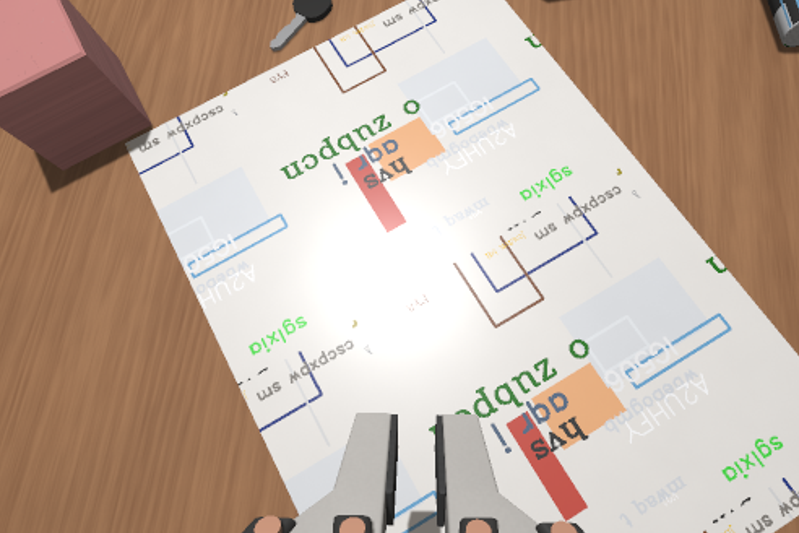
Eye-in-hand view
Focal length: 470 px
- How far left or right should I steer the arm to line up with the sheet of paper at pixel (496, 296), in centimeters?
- 3.4 cm right.
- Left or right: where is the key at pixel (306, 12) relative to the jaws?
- Left.
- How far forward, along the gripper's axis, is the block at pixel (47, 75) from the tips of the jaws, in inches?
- Approx. 5.0 in.
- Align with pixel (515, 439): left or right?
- Right.
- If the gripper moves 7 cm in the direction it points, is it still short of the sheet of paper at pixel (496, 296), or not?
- Yep.
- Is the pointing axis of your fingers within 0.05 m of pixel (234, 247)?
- Nope.
